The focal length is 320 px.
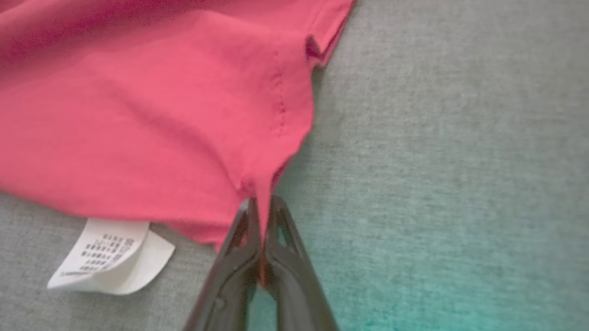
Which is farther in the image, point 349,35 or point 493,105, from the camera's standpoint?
point 349,35

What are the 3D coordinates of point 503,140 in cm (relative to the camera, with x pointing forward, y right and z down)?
(11.0, 6.8, -0.8)

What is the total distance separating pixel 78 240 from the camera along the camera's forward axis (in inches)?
3.99

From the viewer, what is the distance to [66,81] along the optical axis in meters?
0.141

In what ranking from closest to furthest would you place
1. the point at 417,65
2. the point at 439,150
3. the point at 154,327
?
the point at 154,327
the point at 439,150
the point at 417,65

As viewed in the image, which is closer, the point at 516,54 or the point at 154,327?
the point at 154,327

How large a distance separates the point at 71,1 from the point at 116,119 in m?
0.072

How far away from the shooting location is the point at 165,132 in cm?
12.1

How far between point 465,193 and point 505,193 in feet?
0.036

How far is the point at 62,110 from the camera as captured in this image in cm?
13.2

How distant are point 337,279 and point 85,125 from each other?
0.388 ft

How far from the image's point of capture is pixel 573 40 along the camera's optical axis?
134 millimetres

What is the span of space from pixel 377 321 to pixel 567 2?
0.530 ft

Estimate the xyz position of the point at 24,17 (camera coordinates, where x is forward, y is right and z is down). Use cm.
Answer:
(14.2, -13.3, -7.4)

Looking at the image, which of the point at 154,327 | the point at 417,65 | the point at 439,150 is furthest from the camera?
the point at 417,65

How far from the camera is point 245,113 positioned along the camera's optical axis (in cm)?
12.0

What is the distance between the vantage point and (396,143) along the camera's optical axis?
0.112 meters

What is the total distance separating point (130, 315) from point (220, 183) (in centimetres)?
5.0

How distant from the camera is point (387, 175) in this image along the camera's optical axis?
106 millimetres

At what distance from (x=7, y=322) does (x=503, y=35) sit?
21.2 cm

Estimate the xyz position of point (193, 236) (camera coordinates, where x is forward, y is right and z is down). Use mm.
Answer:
(99, -33, 23)

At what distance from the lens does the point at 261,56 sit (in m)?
0.126

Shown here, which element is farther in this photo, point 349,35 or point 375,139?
point 349,35
